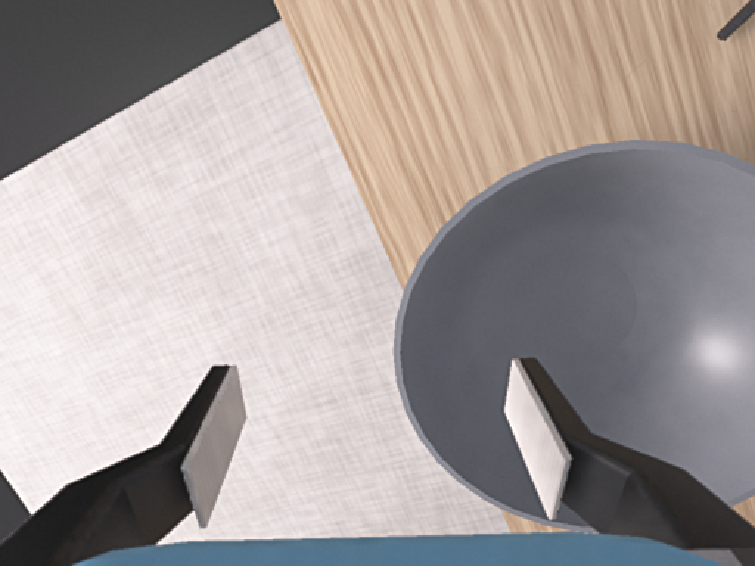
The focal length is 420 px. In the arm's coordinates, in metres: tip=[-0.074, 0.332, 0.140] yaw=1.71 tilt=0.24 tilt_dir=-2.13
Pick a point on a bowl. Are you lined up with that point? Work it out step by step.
Bowl: pixel (596, 310)
Going straight down, the gripper lands at: (411, 284)
Gap right in the image ≈ 0.092 m
Gap up in the image ≈ -0.030 m
Image right, in the arm's axes = (cos(yaw), sin(yaw)) = (cos(1.71), sin(1.71)) = (-0.139, 0.990)
Image up, in the arm's axes = (-sin(yaw), cos(yaw)) = (-0.990, -0.139)
Move = gap right × image right + gap up × image up = 0.092 × (-0.139, 0.990) + (-0.030) × (-0.990, -0.139) = (0.017, 0.095) m
Target = tip + move = (-0.074, 0.332) + (0.017, 0.095) = (-0.057, 0.427) m
Length of the move = √(0.017² + 0.095²) = 0.097 m
Lined up (within 0.02 m)? 0.097 ≥ 0.02, so no
